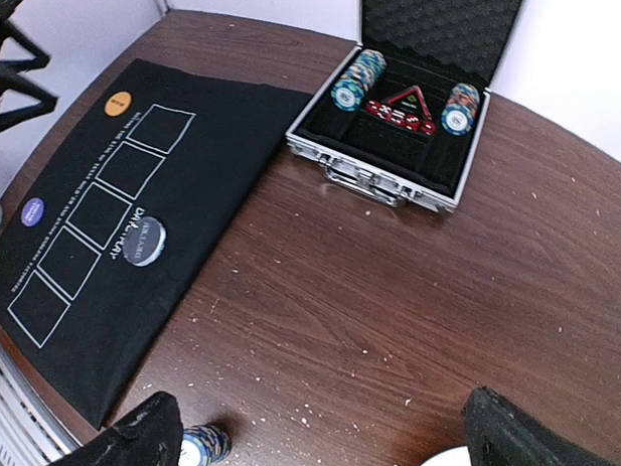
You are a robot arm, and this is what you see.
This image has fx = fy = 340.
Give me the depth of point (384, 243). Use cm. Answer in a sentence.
The camera is 36.4 cm from point (384, 243).

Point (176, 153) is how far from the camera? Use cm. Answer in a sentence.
I'd estimate 42.7 cm.

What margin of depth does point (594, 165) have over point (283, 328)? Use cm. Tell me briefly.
by 5.2 cm

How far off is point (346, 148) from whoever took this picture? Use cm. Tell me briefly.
36.1 cm, roughly.

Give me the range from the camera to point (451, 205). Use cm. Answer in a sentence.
It's 33.6 cm away.

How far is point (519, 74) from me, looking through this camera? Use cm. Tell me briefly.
39.7 cm, roughly.

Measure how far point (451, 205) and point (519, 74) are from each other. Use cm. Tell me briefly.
Close to 26.4 cm.

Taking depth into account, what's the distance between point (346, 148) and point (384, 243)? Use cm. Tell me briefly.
roughly 11.0 cm

